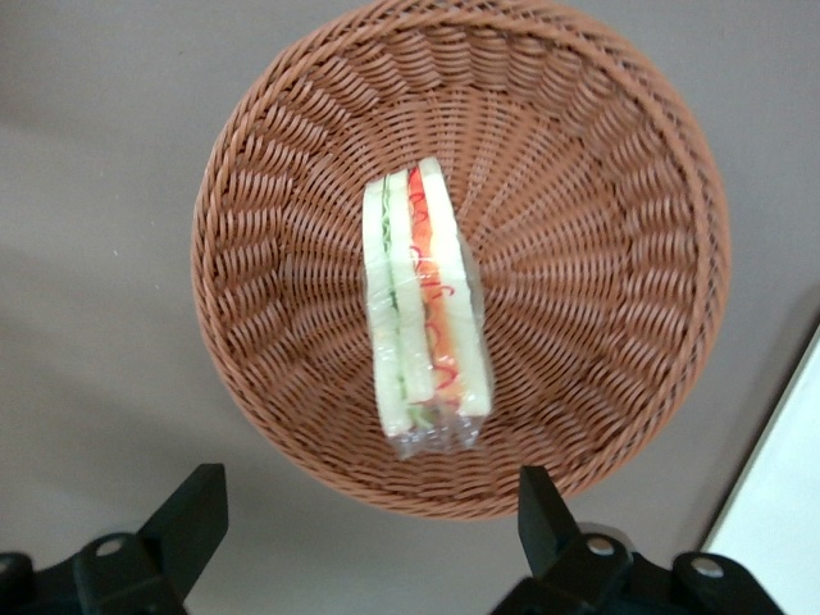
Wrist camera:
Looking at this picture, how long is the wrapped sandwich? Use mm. 142 millimetres
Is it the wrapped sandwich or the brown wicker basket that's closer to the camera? The wrapped sandwich
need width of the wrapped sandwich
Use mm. 53 millimetres
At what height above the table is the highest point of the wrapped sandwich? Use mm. 127 millimetres
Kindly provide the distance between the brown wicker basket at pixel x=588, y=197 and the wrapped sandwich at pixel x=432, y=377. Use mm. 155 millimetres
